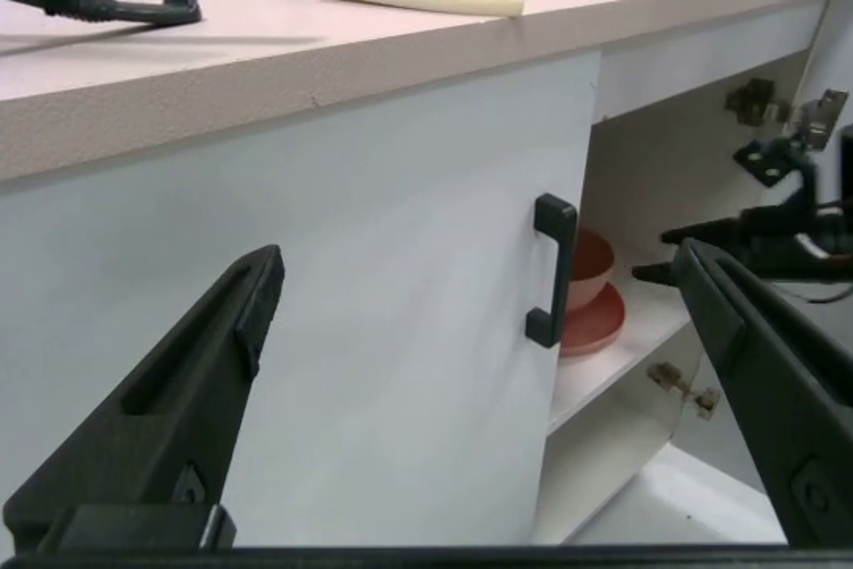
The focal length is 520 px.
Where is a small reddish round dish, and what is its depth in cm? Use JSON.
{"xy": [593, 326], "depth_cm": 59.1}
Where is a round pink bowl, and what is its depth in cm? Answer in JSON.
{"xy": [593, 253], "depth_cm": 63.4}
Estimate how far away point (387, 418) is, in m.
0.279
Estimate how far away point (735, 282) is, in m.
0.113
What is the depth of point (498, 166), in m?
0.258
